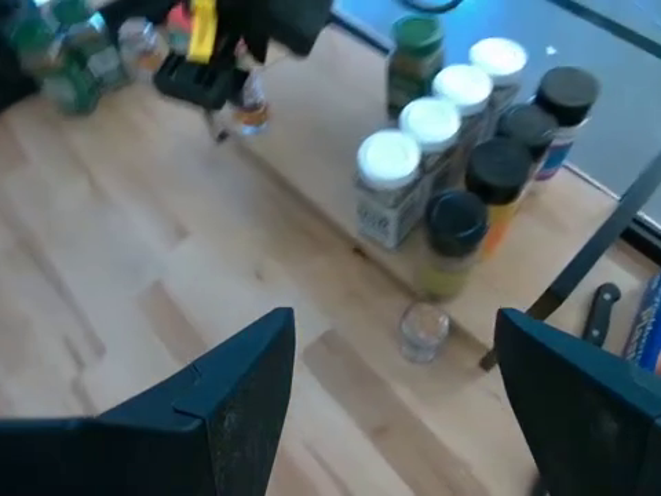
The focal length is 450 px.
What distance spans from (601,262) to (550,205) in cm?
8.2

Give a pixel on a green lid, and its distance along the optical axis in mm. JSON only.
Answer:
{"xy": [416, 35], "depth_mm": 379}

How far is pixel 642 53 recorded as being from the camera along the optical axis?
1611 mm

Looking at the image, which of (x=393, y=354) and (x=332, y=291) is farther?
(x=332, y=291)

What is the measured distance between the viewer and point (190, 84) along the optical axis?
0.335 m

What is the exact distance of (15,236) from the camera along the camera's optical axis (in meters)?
0.510

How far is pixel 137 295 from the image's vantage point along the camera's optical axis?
0.459 m

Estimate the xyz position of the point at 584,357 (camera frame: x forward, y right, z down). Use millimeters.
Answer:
(75, 44, 19)

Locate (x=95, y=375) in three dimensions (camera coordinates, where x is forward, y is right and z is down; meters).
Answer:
(0.424, -0.218, 0.119)

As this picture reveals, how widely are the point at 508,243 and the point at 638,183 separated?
5.43 inches

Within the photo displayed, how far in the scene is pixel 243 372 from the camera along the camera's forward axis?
7.2 cm

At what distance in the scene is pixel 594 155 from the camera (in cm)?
142.1

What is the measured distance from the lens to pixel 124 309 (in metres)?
0.453

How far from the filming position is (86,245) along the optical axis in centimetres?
49.4

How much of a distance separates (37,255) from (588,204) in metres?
0.567

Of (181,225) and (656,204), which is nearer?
(181,225)

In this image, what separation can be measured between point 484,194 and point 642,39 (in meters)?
1.898

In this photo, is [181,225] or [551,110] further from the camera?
[181,225]
